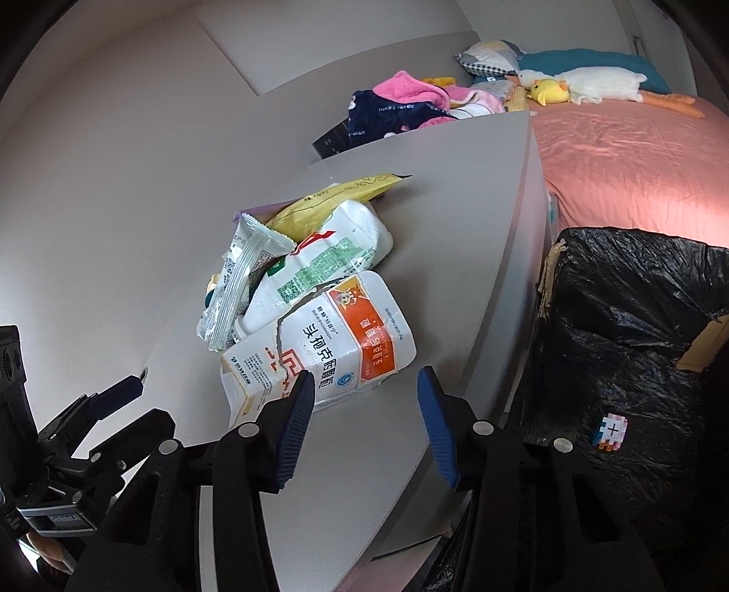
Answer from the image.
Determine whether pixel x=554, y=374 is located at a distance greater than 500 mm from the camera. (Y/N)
N
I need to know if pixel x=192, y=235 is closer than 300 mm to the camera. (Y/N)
N
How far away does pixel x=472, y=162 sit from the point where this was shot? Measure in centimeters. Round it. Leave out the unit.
24
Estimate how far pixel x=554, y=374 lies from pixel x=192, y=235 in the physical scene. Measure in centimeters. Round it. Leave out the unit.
61
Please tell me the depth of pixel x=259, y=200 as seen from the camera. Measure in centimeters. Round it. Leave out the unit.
53
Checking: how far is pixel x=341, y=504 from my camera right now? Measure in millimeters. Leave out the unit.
110
